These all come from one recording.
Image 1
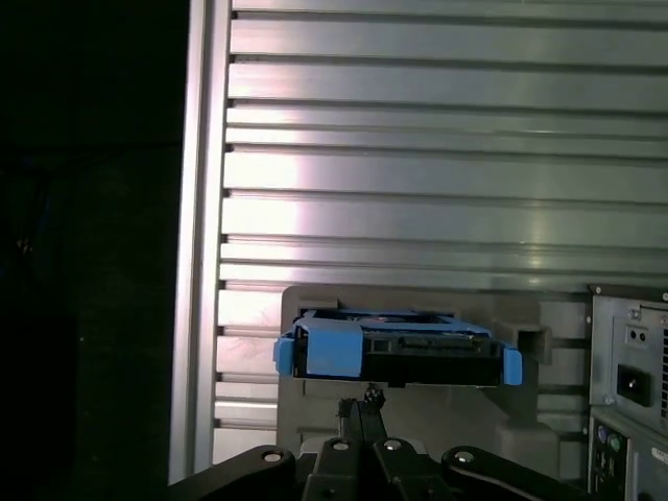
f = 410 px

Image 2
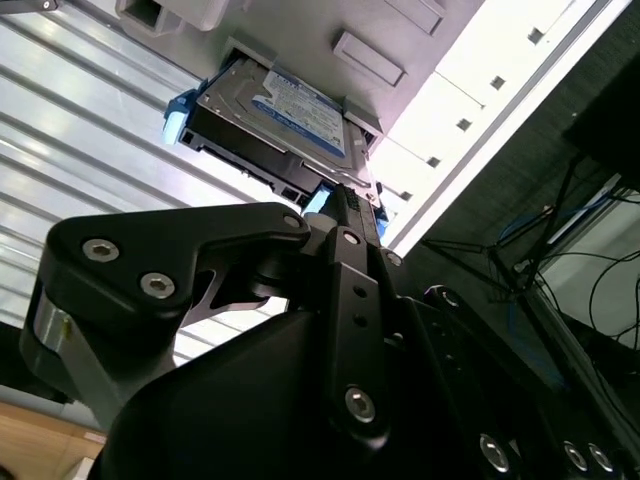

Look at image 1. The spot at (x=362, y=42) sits 35.8cm from the camera.
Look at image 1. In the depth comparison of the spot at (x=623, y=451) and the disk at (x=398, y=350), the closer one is the disk at (x=398, y=350).
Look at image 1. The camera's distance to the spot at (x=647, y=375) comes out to 29.5cm.
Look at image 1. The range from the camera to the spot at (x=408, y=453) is 11.3cm.
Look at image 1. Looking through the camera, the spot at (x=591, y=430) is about 33.5cm away.
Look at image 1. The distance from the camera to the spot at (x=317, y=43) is 35.9cm.
